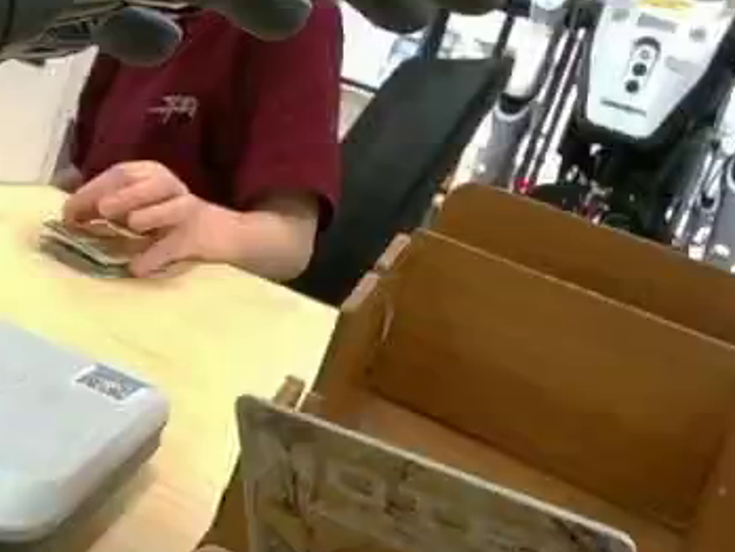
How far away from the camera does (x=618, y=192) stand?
2.118m

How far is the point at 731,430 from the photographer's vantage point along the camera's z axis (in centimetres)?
24.0

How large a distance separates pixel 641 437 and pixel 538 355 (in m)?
0.034

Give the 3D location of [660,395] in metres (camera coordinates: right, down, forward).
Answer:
(0.077, 0.031, 0.248)

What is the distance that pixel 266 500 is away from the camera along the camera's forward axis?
0.138m

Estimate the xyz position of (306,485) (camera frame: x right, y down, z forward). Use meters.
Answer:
(-0.009, 0.030, 0.132)

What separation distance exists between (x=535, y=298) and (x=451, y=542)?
135 millimetres

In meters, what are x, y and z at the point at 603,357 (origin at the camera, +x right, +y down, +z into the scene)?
(0.063, 0.021, 0.251)

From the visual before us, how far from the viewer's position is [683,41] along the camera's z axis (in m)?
1.985

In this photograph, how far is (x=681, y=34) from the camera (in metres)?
1.986

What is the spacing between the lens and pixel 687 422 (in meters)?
0.248

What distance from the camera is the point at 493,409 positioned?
26.2 centimetres

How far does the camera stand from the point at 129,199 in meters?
0.600

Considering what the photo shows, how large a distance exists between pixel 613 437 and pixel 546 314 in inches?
1.48

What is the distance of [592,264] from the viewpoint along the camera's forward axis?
0.273 metres
